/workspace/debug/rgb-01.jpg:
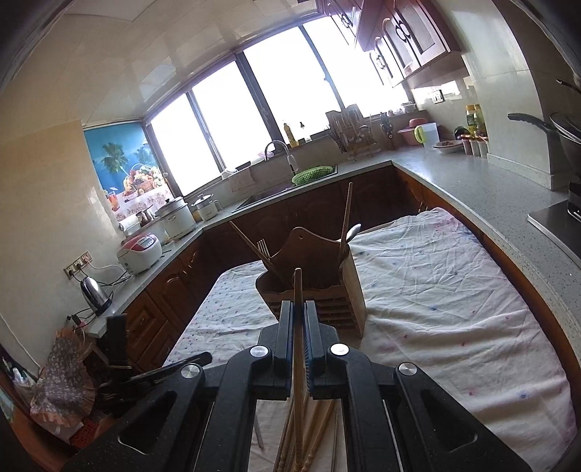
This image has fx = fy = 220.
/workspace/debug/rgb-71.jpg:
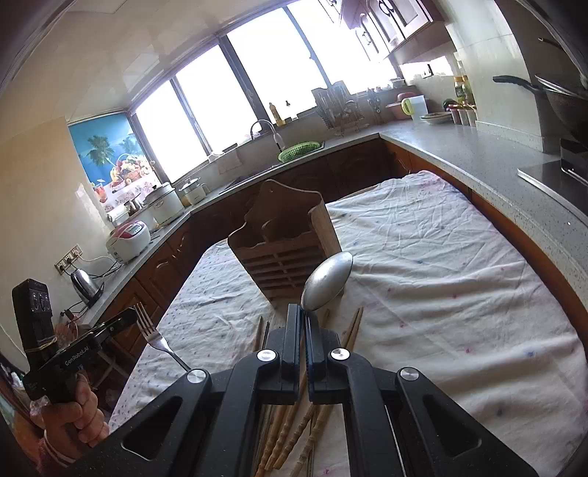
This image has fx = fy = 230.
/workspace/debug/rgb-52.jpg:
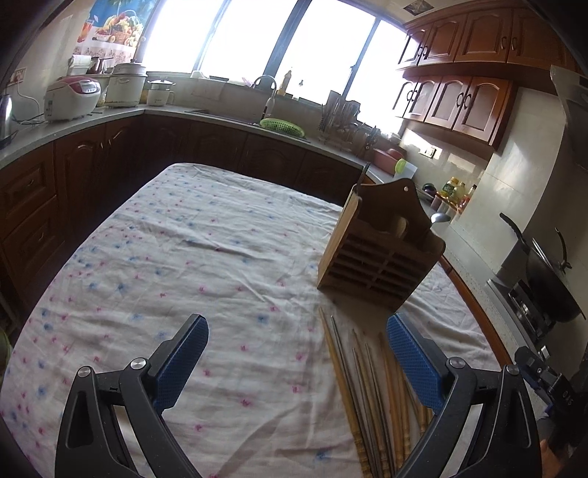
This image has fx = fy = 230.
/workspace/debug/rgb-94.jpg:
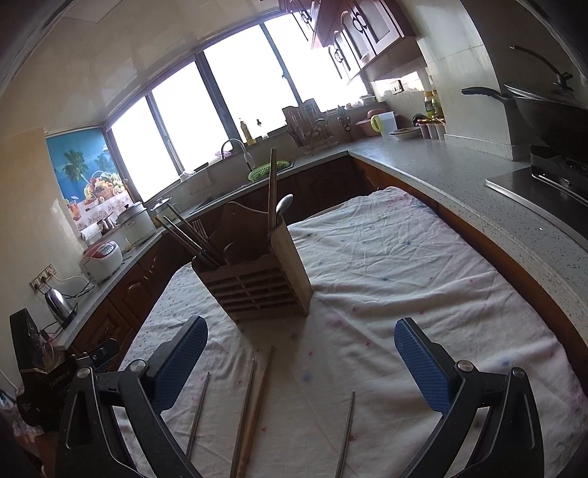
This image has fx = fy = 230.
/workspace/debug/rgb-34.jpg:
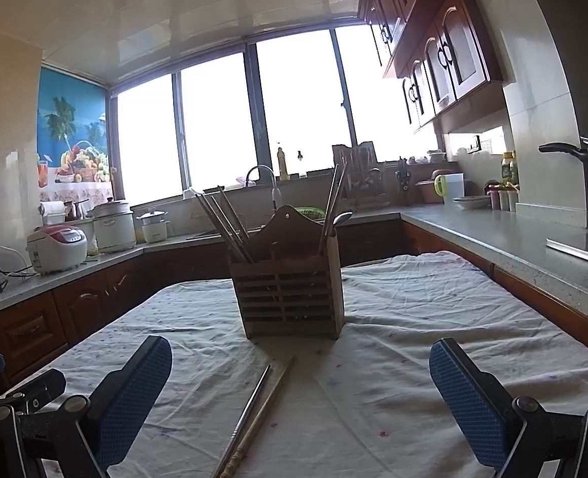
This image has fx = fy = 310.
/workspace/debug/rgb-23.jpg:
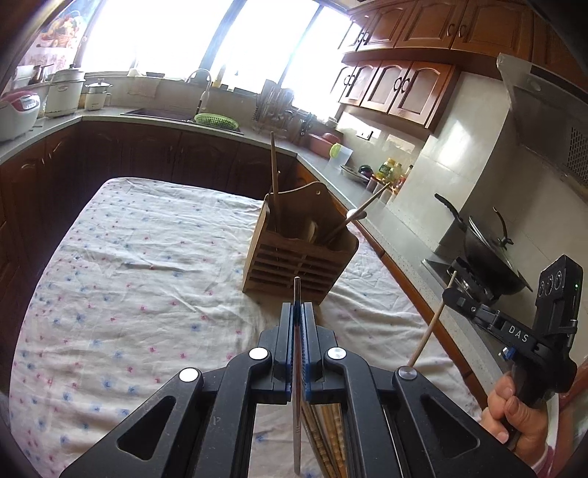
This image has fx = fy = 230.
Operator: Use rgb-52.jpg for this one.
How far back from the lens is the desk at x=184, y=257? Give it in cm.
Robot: 29.8 cm.
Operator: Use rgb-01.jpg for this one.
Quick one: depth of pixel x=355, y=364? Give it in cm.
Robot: 6.8 cm.
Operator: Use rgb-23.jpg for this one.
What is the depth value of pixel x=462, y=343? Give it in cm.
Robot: 36.3 cm.
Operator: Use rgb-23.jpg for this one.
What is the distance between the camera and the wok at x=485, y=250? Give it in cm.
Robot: 57.7 cm.
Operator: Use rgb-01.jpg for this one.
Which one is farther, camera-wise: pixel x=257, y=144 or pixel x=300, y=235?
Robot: Pixel x=257, y=144.
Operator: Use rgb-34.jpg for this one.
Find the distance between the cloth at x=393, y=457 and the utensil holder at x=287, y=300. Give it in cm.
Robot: 25.2 cm.
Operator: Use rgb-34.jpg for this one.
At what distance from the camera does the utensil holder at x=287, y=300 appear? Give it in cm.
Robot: 39.9 cm.
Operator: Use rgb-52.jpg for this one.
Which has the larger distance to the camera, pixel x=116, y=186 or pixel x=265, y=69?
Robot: Pixel x=265, y=69.
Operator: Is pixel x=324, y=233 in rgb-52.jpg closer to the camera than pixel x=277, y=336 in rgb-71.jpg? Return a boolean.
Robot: False
